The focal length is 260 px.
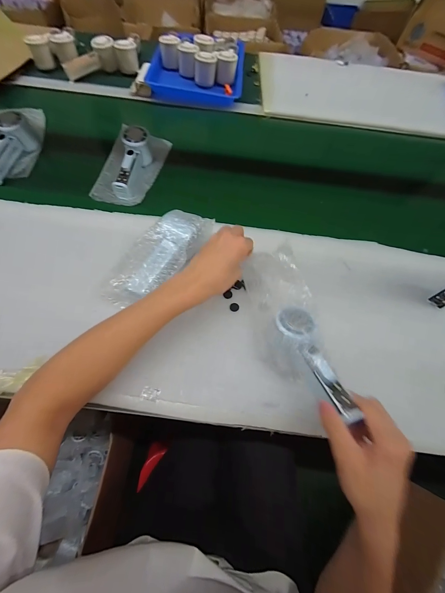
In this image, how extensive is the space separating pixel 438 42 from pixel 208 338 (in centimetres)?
220.0

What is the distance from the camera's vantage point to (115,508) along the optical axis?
554 mm

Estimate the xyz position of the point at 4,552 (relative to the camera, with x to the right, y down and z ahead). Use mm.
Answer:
(-161, 189, 189)

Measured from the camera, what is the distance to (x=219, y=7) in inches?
71.15

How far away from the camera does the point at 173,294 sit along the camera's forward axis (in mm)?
326

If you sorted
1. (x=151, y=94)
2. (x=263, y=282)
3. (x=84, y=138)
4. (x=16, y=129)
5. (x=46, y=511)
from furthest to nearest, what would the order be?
(x=84, y=138) → (x=46, y=511) → (x=151, y=94) → (x=16, y=129) → (x=263, y=282)

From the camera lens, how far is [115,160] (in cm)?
54.2

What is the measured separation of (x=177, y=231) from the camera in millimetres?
402

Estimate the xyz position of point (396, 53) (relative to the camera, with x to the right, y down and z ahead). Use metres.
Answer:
(1.028, -1.439, 1.511)

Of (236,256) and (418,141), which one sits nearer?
(236,256)

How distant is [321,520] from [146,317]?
0.465 meters

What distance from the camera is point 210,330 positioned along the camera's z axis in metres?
0.403

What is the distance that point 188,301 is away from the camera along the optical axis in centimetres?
33.3

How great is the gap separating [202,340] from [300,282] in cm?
17.0

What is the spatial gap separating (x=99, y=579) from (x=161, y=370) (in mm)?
206

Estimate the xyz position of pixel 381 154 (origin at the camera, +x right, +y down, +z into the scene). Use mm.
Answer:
(372, -334, 599)

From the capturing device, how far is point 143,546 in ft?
0.973

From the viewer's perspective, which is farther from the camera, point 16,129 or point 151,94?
point 151,94

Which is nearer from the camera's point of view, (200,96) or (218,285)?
(218,285)

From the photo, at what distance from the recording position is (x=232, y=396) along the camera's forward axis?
35.6cm

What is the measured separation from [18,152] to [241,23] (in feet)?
6.324

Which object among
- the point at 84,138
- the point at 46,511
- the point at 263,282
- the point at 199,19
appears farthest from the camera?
the point at 199,19

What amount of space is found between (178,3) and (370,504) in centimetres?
260.8
